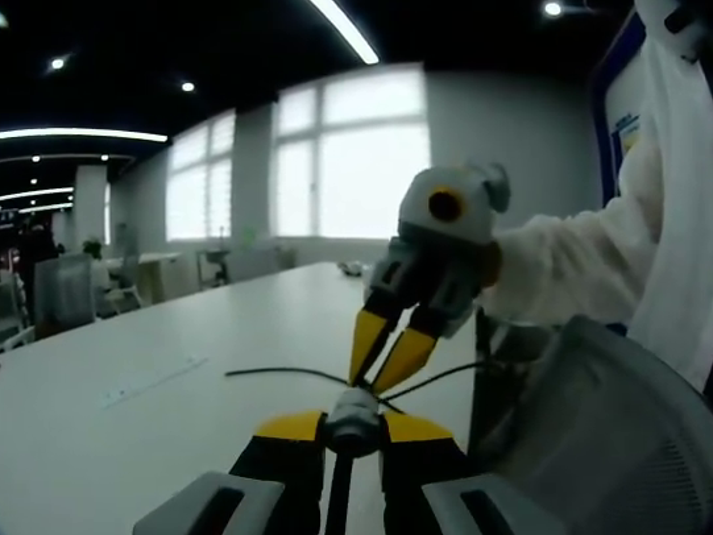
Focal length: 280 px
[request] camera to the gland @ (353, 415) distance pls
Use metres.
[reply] 0.09
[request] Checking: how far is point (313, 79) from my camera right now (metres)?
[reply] 2.40
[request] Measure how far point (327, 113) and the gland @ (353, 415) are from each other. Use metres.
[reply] 2.81
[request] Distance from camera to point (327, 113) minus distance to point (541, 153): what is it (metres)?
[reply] 0.64
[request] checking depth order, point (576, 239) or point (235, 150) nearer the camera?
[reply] point (576, 239)
